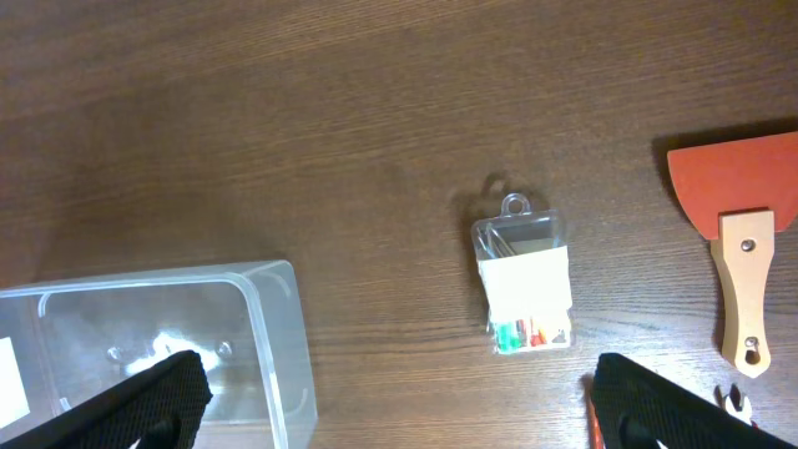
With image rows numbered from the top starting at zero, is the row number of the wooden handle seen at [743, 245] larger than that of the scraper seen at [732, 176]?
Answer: yes
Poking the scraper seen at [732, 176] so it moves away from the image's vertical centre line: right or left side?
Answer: left
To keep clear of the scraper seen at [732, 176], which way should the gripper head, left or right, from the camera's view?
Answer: left
